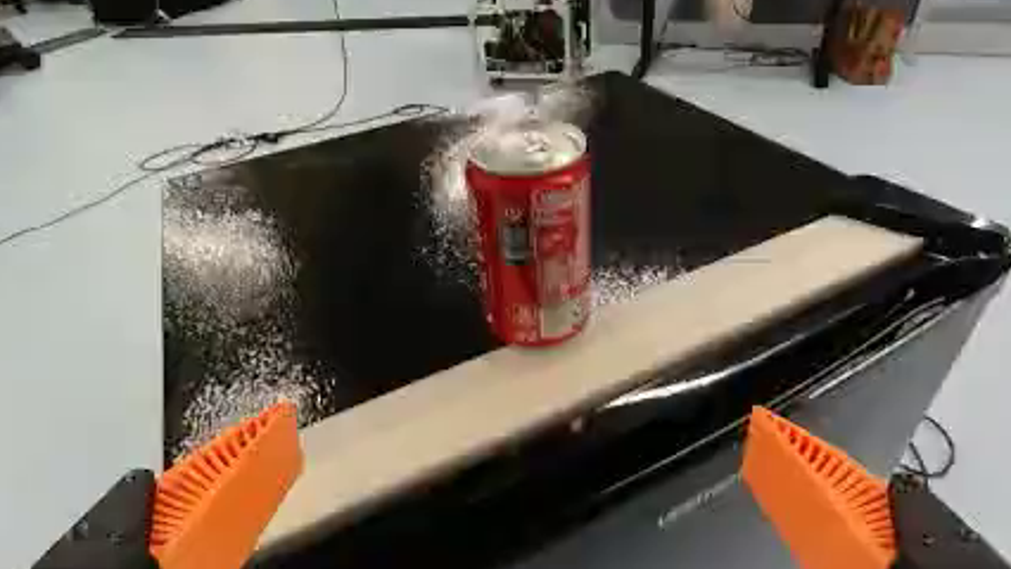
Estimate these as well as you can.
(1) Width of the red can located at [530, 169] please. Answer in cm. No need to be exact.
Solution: About 5 cm, judging by the image.
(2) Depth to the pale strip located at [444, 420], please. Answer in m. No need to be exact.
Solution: 0.27 m, roughly.
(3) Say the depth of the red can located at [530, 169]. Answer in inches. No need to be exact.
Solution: 9 in, roughly.
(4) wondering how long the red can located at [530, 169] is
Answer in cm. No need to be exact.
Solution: I'd put the red can located at [530, 169] at 11 cm.
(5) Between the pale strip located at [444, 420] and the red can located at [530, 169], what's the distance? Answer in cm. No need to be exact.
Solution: ~12 cm
